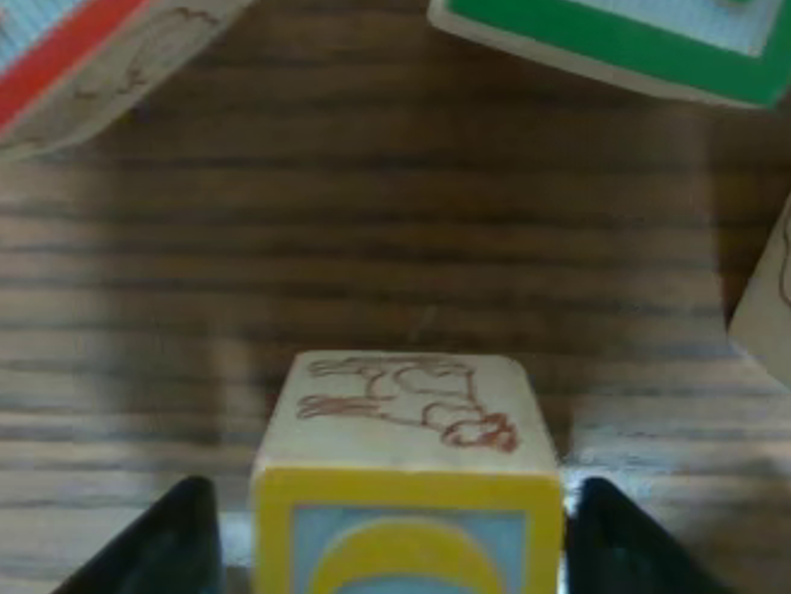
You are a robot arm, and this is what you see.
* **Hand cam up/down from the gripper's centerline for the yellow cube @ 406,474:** up
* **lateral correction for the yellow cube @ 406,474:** right 3 millimetres
